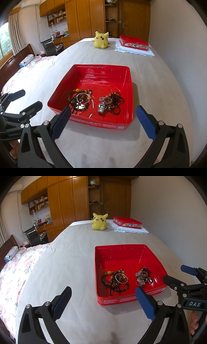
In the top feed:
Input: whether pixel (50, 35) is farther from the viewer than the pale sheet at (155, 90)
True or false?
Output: True.
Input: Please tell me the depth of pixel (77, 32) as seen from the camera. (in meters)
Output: Estimated at 1.792 m.
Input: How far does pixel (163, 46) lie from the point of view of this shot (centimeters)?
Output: About 115.1 cm from the camera.
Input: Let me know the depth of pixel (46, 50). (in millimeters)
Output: 1797 mm, roughly.
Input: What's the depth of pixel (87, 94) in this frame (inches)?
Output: 11.3 in.
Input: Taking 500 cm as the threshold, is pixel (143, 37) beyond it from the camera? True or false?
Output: False.
